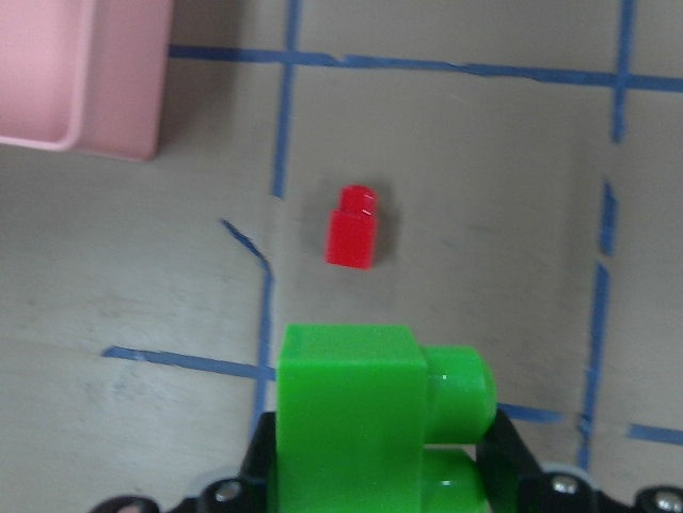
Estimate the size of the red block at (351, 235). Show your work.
True size ≈ 5.6 cm
Opposite edges: (348, 266), (358, 185)
Size in pixels = √((358 - 348)² + (266 - 185)²) = 82 px
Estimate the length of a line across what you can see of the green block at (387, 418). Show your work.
True size ≈ 5.9 cm
Opposite edges: (276, 418), (492, 418)
Size in pixels = 492 - 276 = 216 px
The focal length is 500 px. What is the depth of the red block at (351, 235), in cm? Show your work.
Distance from the camera = focal length × true size / size in pixels = 500 × 5.6 / 82 = 34.1 cm
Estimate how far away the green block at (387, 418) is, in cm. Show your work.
Distance from the camera = focal length × true size / size in pixels = 500 × 5.9 / 216 = 13.7 cm
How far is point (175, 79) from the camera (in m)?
0.39
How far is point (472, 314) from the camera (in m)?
0.36
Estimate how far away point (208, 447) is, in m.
0.39
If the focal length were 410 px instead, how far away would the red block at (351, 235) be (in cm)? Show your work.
Distance from the camera = focal length × true size / size in pixels = 410 × 5.6 / 82 = 28.0 cm
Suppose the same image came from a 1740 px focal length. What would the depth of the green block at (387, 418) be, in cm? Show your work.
Distance from the camera = focal length × true size / size in pixels = 1740 × 5.9 / 216 = 47.5 cm
